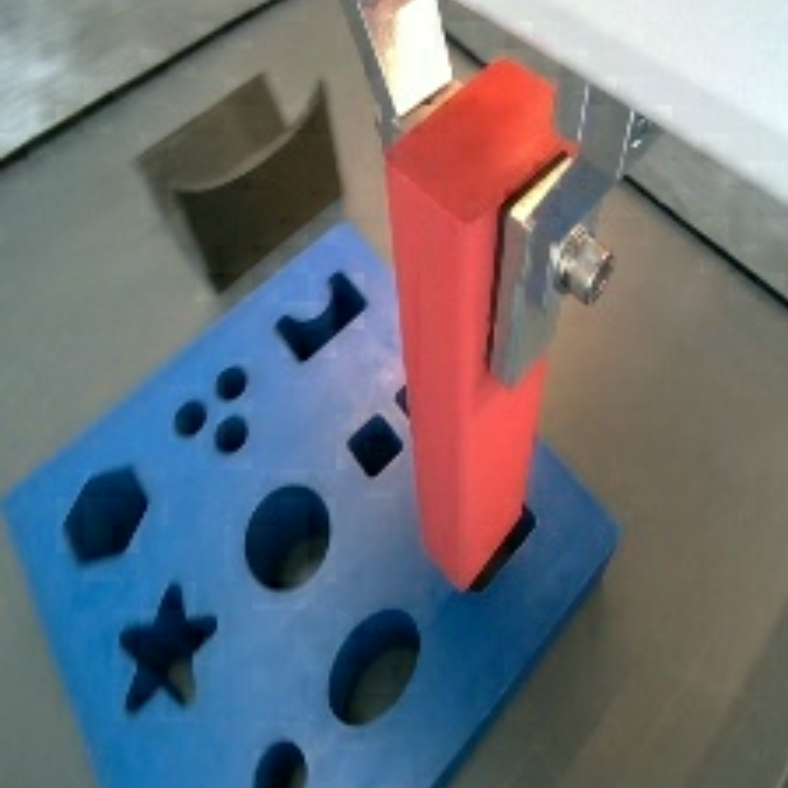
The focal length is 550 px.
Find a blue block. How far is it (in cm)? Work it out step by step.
Pixel: (218, 569)
Edge pixels: (120, 406), (447, 776)
Size in the image = √((447 − 120)² + (776 − 406)²) = 494 px
Physical size ≈ 22.8 cm
Distance = focal length × physical size / size in the image = 550 × 22.8 / 494 = 25.4 cm
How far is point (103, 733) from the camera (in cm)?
23.5
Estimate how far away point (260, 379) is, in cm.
30.8
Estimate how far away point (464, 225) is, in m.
0.114
